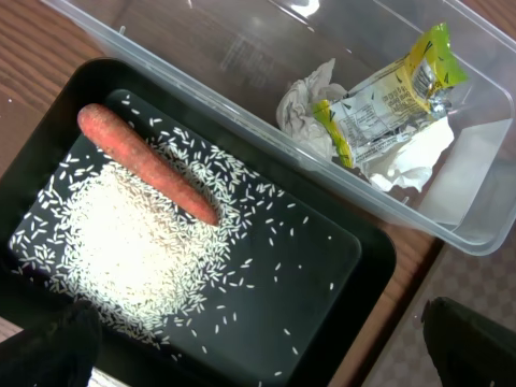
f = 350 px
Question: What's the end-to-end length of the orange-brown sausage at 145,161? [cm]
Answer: 13.1 centimetres

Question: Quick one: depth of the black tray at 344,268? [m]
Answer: 0.302 metres

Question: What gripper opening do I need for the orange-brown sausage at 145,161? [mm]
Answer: 22 millimetres

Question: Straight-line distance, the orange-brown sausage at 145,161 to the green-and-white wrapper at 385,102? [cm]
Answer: 18.3 centimetres

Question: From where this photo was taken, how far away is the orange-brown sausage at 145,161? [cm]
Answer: 25.7 centimetres

